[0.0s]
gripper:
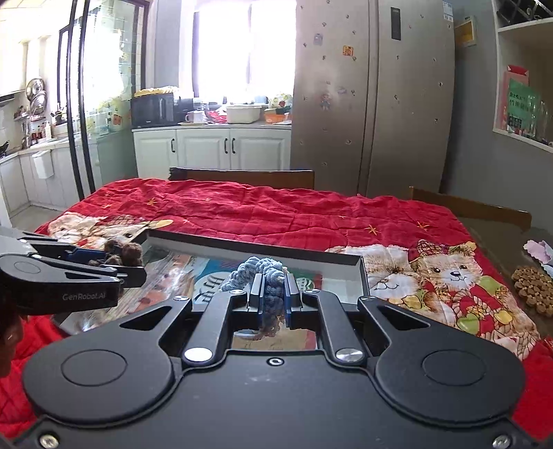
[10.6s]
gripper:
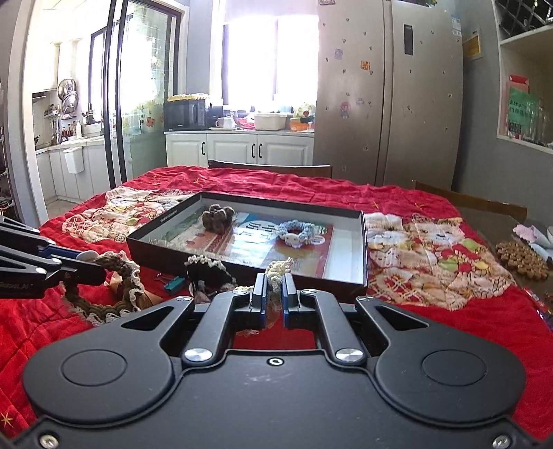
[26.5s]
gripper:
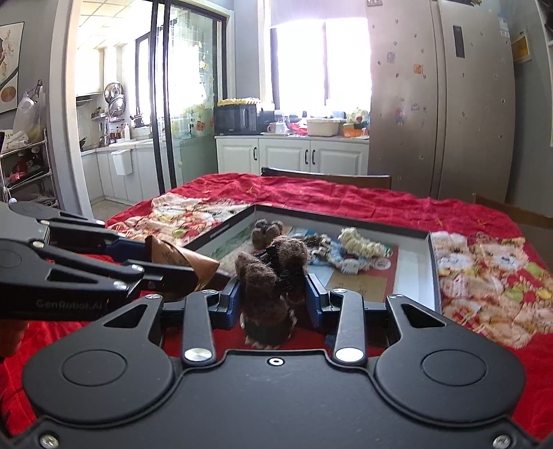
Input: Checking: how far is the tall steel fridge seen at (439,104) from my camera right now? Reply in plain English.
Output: I'd say 3.5 feet.
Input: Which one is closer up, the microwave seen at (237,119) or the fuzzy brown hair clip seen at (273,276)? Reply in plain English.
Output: The nearer one is the fuzzy brown hair clip.
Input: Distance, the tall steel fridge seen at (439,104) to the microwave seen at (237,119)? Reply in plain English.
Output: Somewhere around 5.2 feet.
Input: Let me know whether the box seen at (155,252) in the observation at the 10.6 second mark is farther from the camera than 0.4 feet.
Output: Yes.
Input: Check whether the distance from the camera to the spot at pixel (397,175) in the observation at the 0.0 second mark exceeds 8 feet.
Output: No.
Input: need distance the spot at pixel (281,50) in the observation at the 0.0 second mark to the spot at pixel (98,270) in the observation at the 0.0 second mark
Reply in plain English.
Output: I get 7.2 feet.
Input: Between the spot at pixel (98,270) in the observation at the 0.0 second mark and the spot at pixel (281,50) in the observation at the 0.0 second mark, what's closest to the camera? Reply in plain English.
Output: The spot at pixel (98,270) in the observation at the 0.0 second mark is nearer the lens.
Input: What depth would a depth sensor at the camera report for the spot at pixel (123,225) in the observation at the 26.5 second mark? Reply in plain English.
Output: About 1.6 feet from the camera.
